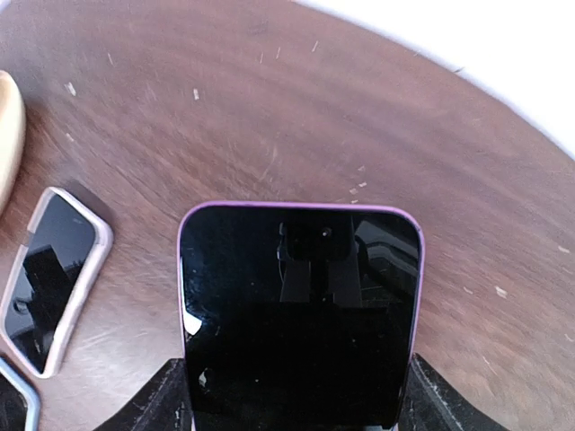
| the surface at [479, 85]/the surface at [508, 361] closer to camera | The surface at [508, 361]. |
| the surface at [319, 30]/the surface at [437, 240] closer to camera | The surface at [437, 240]. |
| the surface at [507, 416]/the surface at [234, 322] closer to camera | The surface at [234, 322]. |
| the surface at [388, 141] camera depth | 215 millimeters. |
